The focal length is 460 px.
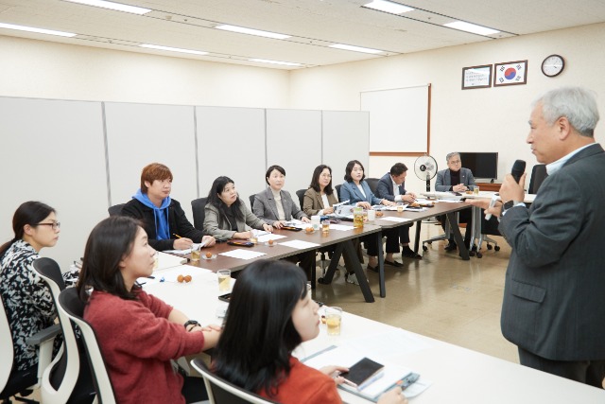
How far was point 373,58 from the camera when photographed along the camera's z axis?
9219 mm

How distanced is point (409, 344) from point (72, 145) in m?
3.77

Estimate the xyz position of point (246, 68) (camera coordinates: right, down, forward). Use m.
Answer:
(-1.24, -2.93, 10.16)

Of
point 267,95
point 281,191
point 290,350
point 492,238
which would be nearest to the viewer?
point 290,350

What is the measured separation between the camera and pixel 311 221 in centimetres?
458

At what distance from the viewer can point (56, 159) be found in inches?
167

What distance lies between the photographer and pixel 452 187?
6.57 m

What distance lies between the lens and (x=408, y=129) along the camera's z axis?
889 cm

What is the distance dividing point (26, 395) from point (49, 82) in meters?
6.59

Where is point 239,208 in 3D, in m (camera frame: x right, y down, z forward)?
(-0.56, 0.06, 4.12)

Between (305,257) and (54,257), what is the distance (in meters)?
2.34

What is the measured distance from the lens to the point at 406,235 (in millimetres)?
5875

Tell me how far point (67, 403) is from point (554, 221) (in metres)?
1.88

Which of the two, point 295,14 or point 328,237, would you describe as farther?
point 295,14

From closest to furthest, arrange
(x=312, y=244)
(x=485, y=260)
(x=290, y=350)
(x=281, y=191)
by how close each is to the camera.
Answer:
1. (x=290, y=350)
2. (x=312, y=244)
3. (x=281, y=191)
4. (x=485, y=260)

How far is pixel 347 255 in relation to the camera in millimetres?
4676

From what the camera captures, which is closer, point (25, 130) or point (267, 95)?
point (25, 130)

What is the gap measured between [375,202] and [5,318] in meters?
4.45

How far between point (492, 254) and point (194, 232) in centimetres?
411

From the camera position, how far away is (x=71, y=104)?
4.30 m

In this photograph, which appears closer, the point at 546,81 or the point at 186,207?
the point at 186,207

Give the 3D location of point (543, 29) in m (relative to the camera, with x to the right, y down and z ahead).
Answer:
(3.58, -2.56, 6.87)

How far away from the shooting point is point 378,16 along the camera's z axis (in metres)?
6.00
